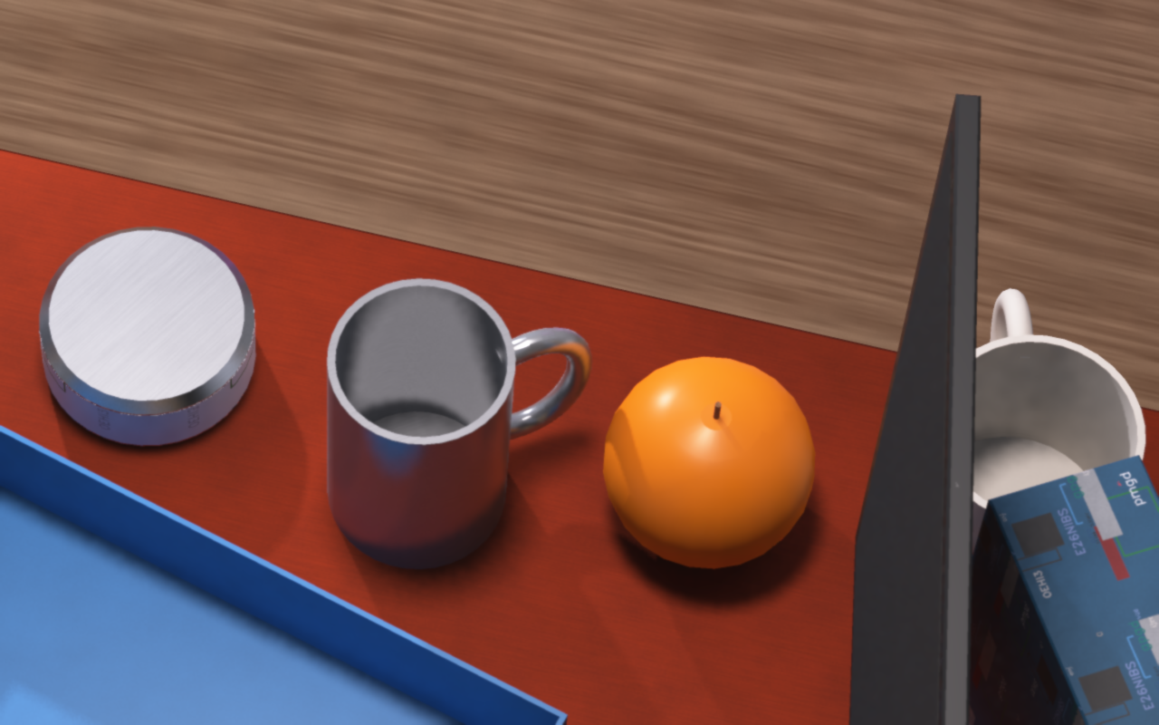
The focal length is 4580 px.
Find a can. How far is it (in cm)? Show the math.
Location: (148, 335)
Edge pixels: (147, 227), (147, 445)
Size in the image = 445 - 227 = 218 px
Actual size ≈ 8.8 cm
Depth = focal length · actual size / size in the image = 4580 · 8.8 / 218 = 184.9 cm
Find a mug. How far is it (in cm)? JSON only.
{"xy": [430, 389], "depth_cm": 181.1}
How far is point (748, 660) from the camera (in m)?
1.79
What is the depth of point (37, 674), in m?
1.77
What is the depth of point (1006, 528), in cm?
158.9
